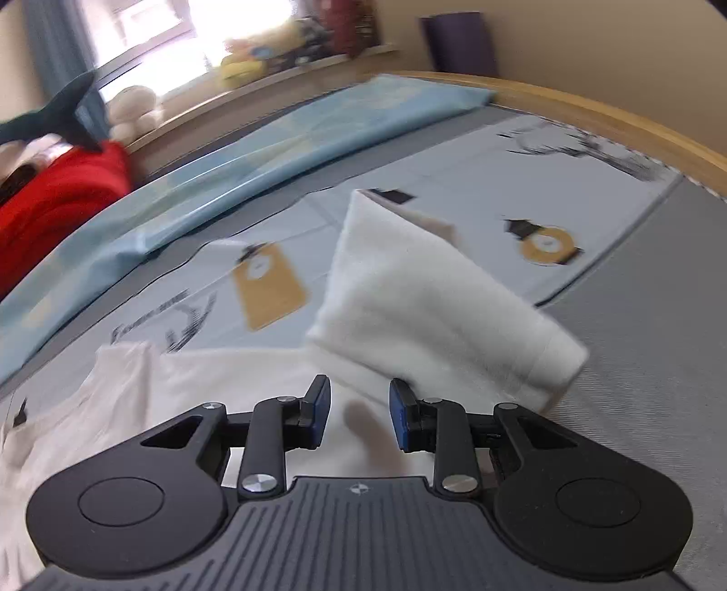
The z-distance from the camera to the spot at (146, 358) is 306mm.
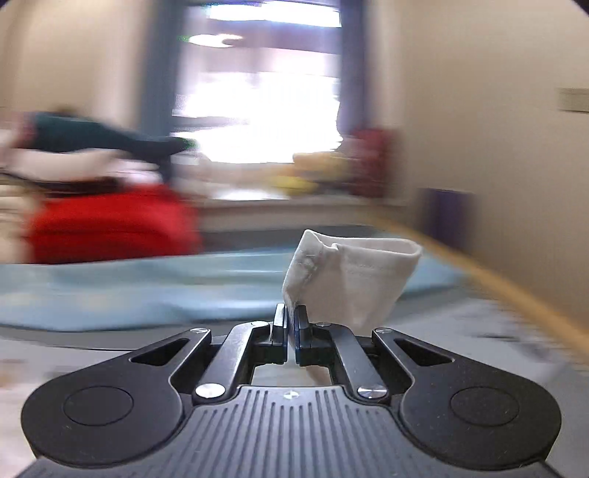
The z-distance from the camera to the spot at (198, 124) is 1859mm.
